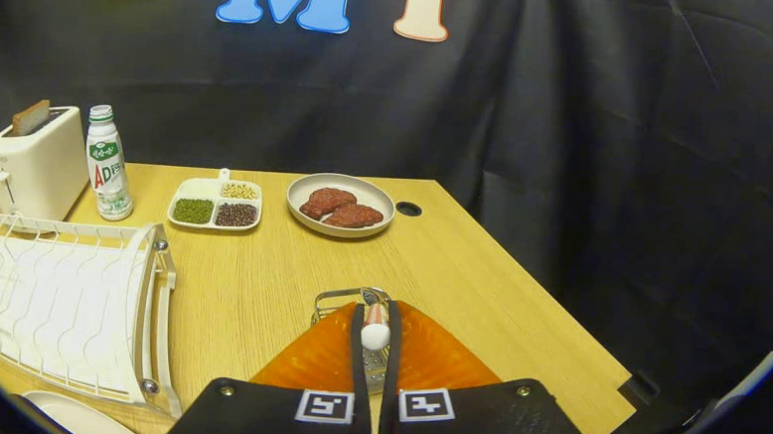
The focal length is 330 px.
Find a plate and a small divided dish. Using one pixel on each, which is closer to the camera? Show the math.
Plate: at (367, 192), depth ≈ 67.5 cm
Small divided dish: at (199, 189), depth ≈ 53.7 cm
Depths: 53.7 < 67.5
Closer: small divided dish
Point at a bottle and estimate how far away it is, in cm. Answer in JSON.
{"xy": [106, 162], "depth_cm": 33.7}
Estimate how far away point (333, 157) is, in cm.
92.2
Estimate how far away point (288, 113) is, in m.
0.825
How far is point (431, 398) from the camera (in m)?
0.065
